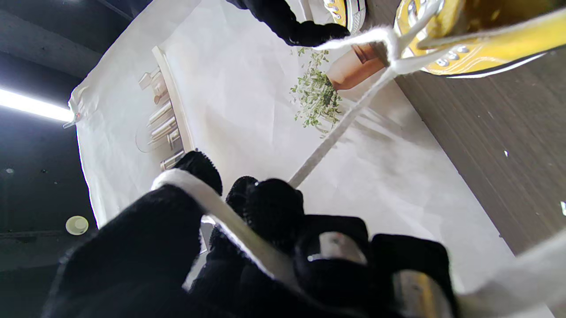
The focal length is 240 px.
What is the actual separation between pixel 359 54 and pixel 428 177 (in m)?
0.293

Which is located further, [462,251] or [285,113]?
[285,113]

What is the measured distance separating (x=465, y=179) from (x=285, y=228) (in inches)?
17.52

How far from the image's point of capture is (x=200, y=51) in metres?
0.718

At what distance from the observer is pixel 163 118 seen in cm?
75.3

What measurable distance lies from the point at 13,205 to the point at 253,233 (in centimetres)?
252.0

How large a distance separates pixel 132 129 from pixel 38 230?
1714 millimetres

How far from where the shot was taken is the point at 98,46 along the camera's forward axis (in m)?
2.389

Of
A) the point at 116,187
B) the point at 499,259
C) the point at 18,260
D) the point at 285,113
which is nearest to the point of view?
the point at 499,259

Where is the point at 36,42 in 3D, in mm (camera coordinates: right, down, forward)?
(-2002, -1093, 1994)

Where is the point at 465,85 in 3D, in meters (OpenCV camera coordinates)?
(0.197, -0.089, 0.247)

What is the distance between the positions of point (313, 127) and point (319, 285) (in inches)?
20.36

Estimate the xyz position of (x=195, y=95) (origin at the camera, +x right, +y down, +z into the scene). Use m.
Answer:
(-0.231, -0.224, 0.711)

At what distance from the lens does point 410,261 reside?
67 millimetres

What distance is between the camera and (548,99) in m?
0.153

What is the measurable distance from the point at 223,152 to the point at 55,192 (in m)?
2.172

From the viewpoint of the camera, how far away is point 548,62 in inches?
5.50

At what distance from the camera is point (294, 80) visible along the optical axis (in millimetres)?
589

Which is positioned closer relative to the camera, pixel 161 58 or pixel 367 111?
pixel 367 111

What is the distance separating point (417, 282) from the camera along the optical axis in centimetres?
6.3

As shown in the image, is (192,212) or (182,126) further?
(182,126)

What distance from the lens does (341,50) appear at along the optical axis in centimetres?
54.3

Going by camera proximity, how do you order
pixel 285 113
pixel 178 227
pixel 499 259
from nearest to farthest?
pixel 178 227 < pixel 499 259 < pixel 285 113
